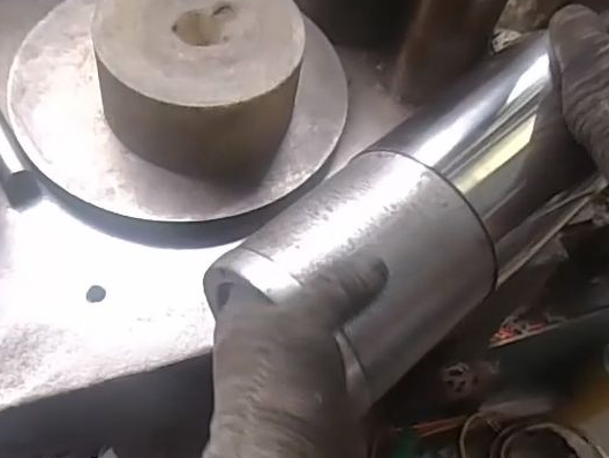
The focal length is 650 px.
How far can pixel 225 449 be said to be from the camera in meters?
0.259

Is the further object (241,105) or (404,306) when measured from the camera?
(241,105)

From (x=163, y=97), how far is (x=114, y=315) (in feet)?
0.483

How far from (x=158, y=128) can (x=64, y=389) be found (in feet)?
0.594

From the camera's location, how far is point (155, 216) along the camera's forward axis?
450 mm

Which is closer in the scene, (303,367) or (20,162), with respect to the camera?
(303,367)

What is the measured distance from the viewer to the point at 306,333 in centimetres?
27.7

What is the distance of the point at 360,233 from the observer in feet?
1.149

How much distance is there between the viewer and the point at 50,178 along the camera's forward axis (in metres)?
0.455

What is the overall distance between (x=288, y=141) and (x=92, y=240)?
0.166 meters

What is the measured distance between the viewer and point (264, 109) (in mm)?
442

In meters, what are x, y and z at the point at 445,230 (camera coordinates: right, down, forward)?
(0.075, 0.001, 0.365)

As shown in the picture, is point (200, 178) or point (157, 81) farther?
point (200, 178)

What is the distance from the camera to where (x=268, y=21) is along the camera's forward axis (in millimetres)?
471

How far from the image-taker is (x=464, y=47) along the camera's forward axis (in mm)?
514

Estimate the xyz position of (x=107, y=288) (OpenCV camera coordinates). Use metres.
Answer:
(-0.136, 0.041, 0.437)

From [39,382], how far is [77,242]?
105mm

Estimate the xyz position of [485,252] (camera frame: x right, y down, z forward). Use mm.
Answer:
(100, 13, 378)

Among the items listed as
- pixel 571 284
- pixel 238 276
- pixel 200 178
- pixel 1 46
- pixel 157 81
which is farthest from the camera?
pixel 571 284

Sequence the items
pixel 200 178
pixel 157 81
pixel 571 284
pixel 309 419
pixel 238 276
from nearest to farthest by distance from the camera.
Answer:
1. pixel 309 419
2. pixel 238 276
3. pixel 157 81
4. pixel 200 178
5. pixel 571 284

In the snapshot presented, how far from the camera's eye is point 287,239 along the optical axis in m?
0.350

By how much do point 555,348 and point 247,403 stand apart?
700 millimetres

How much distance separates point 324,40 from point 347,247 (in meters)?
0.276
